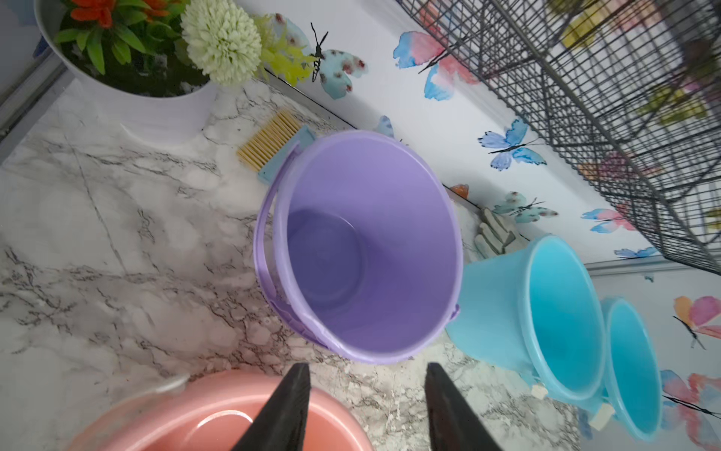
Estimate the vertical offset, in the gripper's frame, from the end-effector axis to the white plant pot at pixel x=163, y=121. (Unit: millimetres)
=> 64mm up
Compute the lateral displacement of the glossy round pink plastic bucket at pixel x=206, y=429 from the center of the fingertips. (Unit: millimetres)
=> 42mm left
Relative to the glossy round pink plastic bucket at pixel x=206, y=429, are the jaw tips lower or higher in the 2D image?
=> higher
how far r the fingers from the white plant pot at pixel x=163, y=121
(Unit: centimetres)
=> 30.2cm
